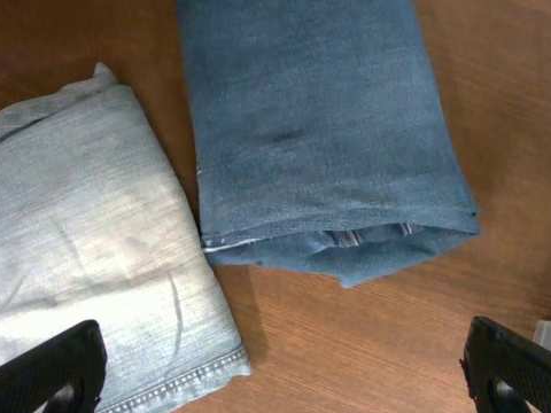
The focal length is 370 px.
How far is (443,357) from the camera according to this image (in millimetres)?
290

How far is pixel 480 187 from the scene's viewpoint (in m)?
0.31

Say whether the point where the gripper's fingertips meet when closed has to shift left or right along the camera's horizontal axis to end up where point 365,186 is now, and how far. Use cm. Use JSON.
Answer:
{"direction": "right", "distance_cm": 5.8}

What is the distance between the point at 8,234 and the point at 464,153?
35.9 centimetres

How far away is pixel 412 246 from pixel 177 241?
0.18 meters

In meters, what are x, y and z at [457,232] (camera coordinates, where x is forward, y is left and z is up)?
(0.277, -0.138, -0.020)

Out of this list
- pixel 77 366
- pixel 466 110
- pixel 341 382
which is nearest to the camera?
pixel 77 366

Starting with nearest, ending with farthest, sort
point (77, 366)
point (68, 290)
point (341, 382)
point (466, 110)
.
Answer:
point (77, 366), point (68, 290), point (341, 382), point (466, 110)

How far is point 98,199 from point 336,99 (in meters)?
0.19

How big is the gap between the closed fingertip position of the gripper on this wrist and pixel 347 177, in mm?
170

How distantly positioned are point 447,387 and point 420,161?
0.18 meters

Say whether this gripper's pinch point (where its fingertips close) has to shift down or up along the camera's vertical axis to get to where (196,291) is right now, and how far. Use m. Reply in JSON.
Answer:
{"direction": "down", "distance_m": 0.028}

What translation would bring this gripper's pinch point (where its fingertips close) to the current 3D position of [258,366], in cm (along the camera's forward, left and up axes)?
(19.9, 1.5, -9.2)

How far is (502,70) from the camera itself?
0.32 metres

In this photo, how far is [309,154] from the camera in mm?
255

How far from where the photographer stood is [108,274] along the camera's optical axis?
0.27 metres

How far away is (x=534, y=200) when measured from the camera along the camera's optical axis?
30.4 cm

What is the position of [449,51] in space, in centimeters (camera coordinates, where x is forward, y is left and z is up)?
(32.5, -15.5, 13.9)

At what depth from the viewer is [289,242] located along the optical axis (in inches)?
10.65

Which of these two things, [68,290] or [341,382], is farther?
[341,382]

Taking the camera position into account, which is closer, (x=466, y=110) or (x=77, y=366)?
(x=77, y=366)

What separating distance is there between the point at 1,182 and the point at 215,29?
7.46 inches

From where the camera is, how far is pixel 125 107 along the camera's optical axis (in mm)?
284

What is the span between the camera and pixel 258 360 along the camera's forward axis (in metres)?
0.29

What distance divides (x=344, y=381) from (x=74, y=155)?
10.45 inches

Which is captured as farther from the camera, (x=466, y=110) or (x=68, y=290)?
(x=466, y=110)

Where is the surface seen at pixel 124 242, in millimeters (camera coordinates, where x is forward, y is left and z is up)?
(272, 109, -26)
